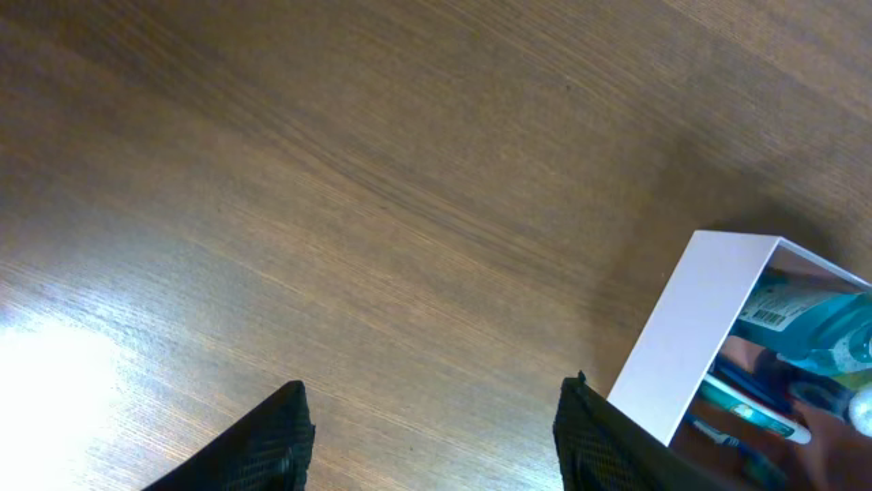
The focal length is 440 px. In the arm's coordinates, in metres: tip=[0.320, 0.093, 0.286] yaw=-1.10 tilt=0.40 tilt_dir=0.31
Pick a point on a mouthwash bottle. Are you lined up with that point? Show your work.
Mouthwash bottle: at (804, 321)
Where the gripper would land: (413, 264)
Gap right in the picture ≈ 0.274 m
Gap up in the picture ≈ -0.030 m
Picture right, in the arm's axes = (cos(yaw), sin(yaw)) = (cos(-1.10), sin(-1.10)) = (0.454, -0.891)
Picture up, in the arm's axes = (-sin(yaw), cos(yaw)) = (0.891, 0.454)
Move = gap right * picture right + gap up * picture up = 0.274 * (0.454, -0.891) + (-0.030) * (0.891, 0.454) = (0.098, -0.258) m
Goal = tip + move = (0.320, 0.093) + (0.098, -0.258) = (0.418, -0.165) m
Distance to move = sqrt(0.098^2 + (-0.258)^2) = 0.276 m
Lined up (within 0.02 m)? 0.276 >= 0.02, so no
